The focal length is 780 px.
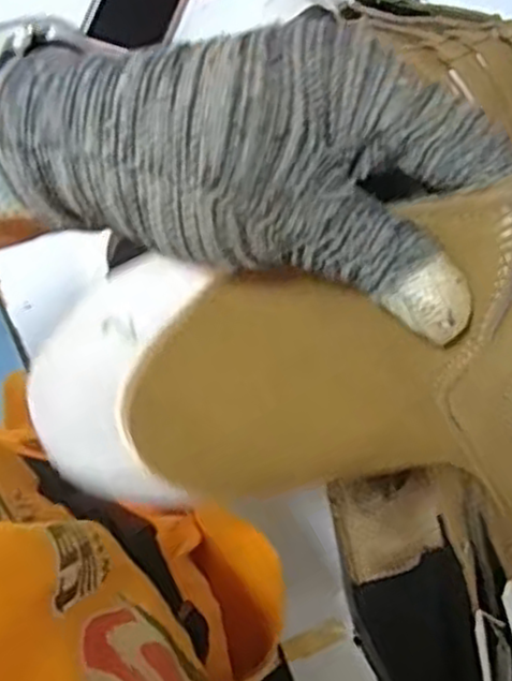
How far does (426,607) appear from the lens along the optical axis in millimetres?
499

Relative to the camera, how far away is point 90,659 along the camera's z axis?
286 millimetres

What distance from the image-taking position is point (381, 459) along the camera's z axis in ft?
0.973

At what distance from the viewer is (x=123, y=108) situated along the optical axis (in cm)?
21.4

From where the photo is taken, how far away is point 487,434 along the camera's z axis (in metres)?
0.230

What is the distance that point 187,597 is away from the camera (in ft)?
1.337

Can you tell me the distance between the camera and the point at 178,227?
0.708 feet

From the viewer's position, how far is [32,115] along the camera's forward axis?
0.226 m

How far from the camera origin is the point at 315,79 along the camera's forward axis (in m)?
0.204

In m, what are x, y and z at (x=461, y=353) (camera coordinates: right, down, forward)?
(0.061, 0.005, 0.225)
